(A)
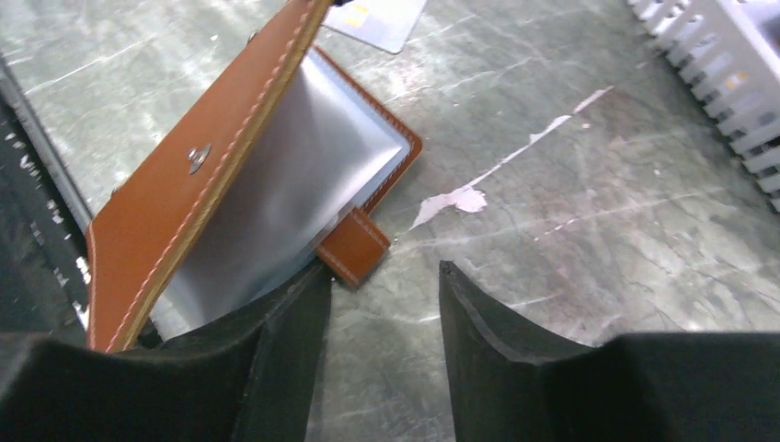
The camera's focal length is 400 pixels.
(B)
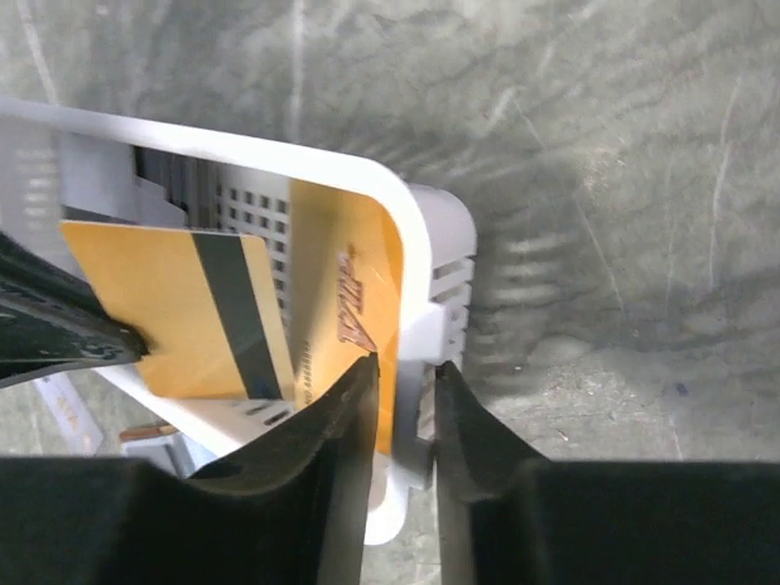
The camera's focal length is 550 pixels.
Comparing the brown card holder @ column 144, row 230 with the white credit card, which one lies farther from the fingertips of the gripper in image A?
The white credit card.
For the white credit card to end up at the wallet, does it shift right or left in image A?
Left.
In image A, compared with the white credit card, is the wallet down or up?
Down.
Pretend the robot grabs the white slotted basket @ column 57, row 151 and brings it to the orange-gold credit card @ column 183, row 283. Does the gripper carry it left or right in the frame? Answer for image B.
Right.
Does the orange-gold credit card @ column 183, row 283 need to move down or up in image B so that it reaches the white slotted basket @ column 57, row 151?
Up.
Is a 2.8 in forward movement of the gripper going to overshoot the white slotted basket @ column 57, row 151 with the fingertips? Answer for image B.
No.
